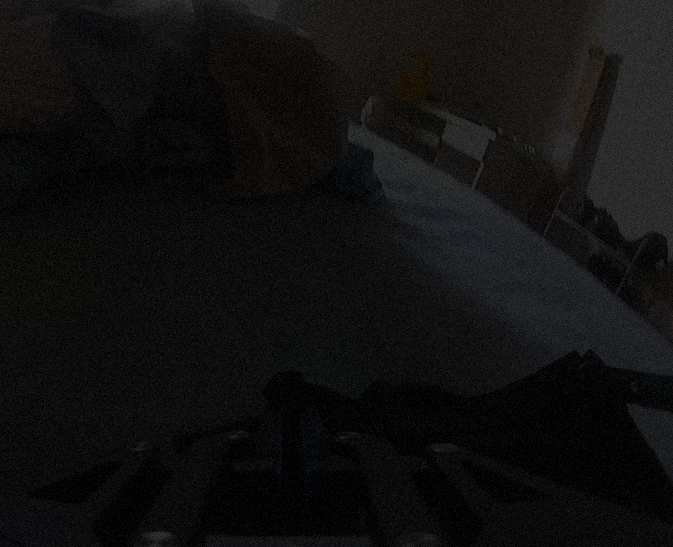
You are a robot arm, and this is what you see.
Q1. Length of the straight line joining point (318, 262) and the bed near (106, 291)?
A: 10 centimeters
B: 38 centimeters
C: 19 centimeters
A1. C: 19 centimeters

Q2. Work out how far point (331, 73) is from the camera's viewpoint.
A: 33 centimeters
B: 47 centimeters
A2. B: 47 centimeters

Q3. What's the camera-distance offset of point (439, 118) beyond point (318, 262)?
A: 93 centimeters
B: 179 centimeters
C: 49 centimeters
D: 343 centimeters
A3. B: 179 centimeters

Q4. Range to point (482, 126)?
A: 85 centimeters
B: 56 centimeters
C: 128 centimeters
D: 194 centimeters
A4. D: 194 centimeters

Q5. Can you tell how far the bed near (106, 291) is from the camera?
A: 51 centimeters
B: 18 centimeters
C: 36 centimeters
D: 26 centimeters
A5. D: 26 centimeters

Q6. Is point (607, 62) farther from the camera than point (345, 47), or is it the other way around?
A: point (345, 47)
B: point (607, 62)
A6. A: point (345, 47)

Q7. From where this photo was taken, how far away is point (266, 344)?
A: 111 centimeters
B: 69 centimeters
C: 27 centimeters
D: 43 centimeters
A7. C: 27 centimeters

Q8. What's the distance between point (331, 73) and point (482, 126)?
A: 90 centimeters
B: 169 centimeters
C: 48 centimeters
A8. B: 169 centimeters

